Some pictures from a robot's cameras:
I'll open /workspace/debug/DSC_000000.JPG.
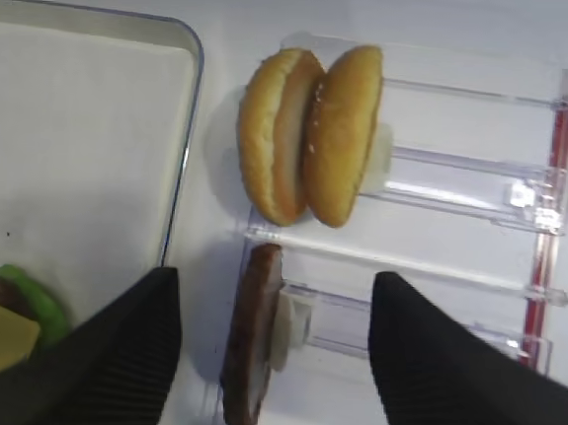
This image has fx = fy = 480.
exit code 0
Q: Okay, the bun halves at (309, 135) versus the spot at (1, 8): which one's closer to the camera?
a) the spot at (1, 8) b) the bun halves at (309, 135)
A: b)
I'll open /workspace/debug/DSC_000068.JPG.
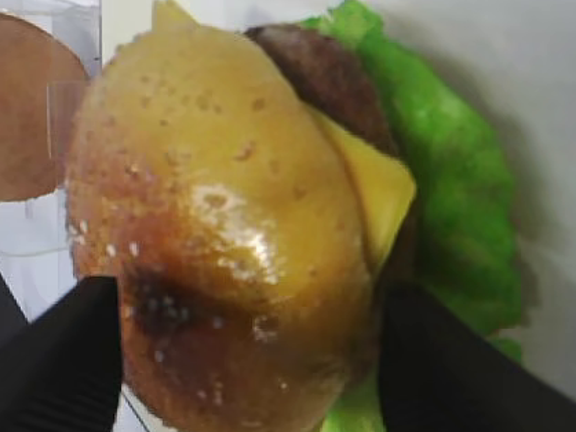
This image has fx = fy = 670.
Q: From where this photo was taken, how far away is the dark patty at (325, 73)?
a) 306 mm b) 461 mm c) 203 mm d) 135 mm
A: d)
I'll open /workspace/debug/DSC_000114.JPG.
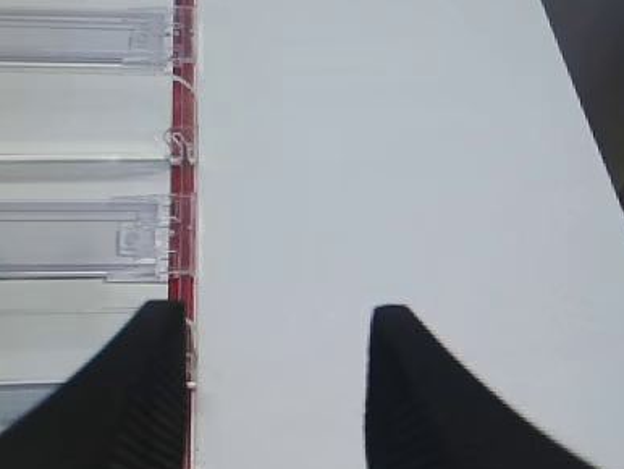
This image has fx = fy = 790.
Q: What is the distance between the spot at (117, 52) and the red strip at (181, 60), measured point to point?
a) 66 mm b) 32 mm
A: b)
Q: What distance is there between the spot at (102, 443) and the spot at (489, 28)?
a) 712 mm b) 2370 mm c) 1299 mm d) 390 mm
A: d)
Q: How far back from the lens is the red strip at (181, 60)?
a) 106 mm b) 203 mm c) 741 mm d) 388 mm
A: d)
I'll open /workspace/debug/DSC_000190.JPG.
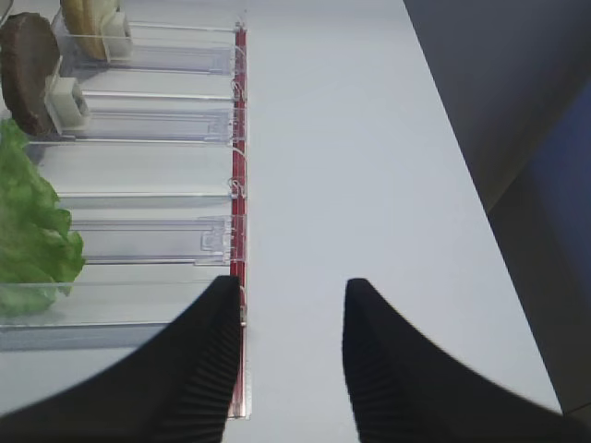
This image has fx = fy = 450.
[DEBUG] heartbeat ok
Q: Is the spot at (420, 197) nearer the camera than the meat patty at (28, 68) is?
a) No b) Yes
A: a)
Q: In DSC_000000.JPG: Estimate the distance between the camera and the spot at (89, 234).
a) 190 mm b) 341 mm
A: b)
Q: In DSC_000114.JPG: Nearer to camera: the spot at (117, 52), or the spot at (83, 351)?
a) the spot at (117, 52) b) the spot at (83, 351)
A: b)
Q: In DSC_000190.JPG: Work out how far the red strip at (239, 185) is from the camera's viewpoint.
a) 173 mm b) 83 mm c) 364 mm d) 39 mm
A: c)
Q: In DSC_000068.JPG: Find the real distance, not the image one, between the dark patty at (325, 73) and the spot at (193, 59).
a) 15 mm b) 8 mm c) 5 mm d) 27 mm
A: d)
